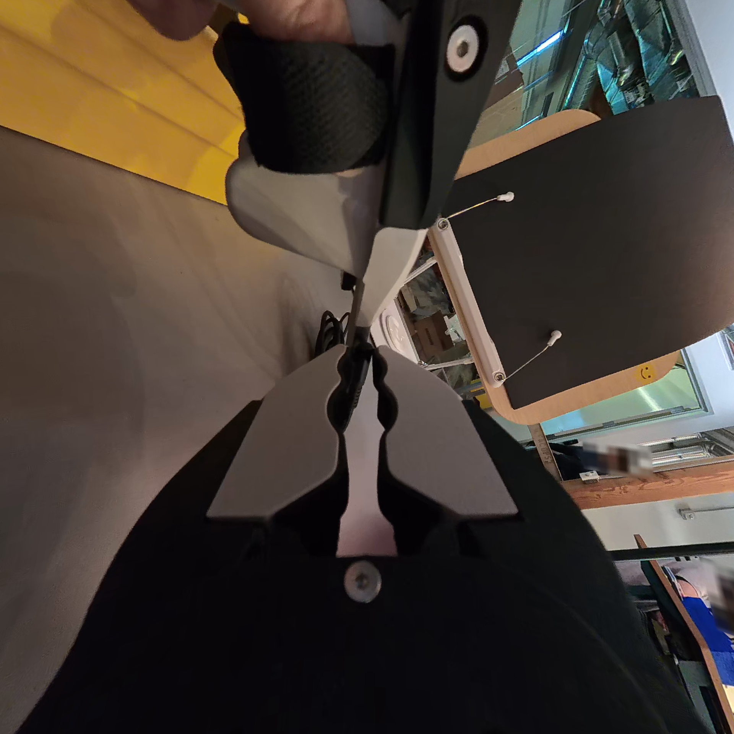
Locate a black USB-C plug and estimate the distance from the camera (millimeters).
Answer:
(361,372), 142 millimeters

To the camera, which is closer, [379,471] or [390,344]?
[379,471]

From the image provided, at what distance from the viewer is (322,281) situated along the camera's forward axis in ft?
1.178

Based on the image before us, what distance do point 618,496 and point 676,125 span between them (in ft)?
9.546

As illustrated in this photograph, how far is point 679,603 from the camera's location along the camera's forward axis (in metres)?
1.623

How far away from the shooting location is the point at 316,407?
94mm

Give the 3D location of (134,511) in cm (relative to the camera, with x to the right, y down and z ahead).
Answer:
(-10.2, 6.3, 13.5)

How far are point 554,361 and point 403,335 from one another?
0.797 ft

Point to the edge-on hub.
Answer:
(354, 314)

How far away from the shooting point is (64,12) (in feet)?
0.345

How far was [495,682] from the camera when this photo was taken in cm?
4.0

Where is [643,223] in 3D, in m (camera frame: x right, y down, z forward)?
(0.333, -0.173, 0.371)

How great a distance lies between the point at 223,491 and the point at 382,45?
0.343 feet

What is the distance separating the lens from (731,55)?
5.879ft

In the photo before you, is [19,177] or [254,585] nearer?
[254,585]

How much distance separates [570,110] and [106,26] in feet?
1.464

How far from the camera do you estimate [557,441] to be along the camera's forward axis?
3.792 meters

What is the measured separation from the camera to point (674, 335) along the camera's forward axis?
1.217 ft

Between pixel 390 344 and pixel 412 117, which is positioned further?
pixel 390 344
